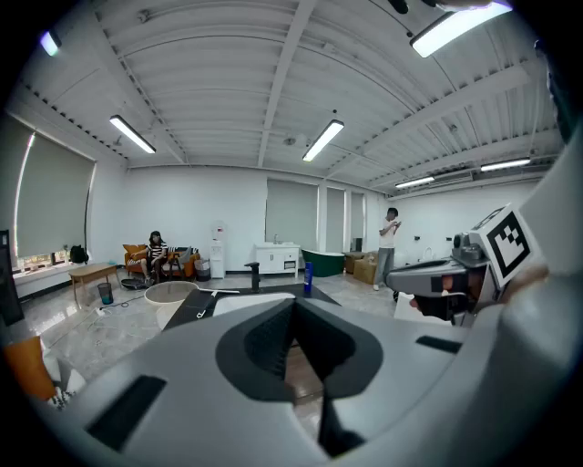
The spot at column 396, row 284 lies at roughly 14 cm from the camera.
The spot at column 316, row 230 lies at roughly 383 cm from the camera.
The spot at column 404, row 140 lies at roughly 178 cm from the camera.
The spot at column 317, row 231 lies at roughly 382 cm from the camera.
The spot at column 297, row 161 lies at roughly 313 cm from the camera.
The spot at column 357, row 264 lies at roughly 298 cm from the camera.
